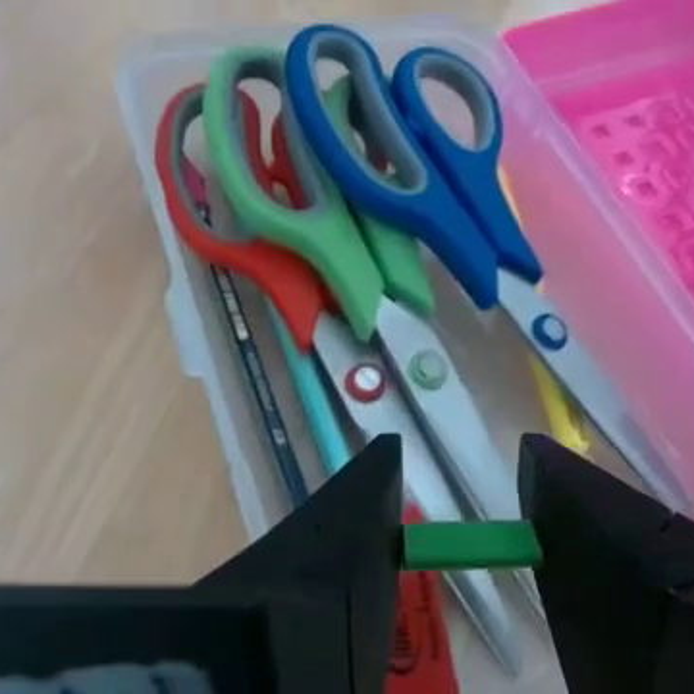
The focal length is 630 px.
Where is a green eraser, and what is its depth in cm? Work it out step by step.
Position in the image: (444, 546)
Edge pixels: (403, 547), (538, 543)
Size in pixels = sqrt((538 - 403)^2 + (547 - 543)^2) = 135 px
True size: about 2.0 cm
Distance = focal length * true size / size in pixels = 630 * 2.0 / 135 = 9.3 cm
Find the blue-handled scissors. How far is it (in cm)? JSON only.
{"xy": [440, 199], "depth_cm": 17.6}
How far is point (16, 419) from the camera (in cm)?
16.0
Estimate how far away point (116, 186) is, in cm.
20.7
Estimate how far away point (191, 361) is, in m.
0.139
